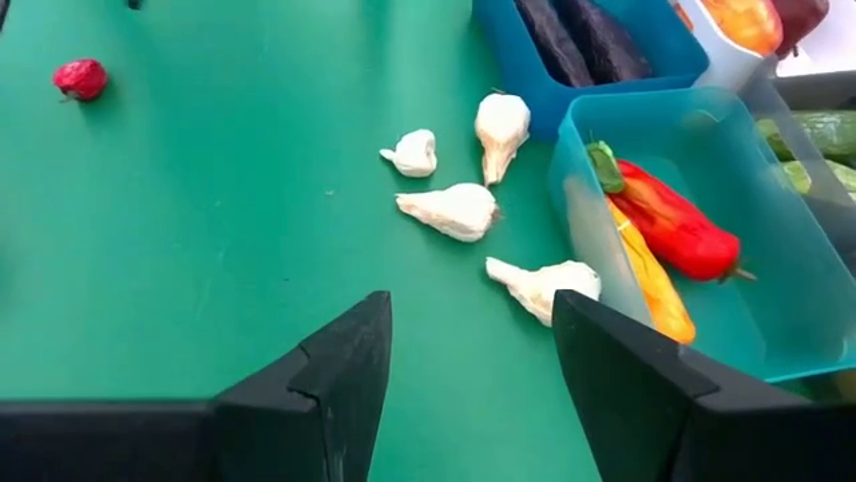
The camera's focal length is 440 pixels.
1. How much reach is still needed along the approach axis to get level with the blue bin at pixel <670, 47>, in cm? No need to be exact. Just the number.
27
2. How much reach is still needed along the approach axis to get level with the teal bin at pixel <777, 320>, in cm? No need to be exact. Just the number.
14
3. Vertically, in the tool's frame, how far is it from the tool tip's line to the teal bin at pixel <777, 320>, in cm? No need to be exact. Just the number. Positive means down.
9
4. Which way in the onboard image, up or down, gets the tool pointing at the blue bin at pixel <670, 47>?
up
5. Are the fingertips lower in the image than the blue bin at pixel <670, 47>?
yes
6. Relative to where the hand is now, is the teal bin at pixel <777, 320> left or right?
right
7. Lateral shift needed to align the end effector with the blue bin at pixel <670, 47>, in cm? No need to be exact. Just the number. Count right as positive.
18
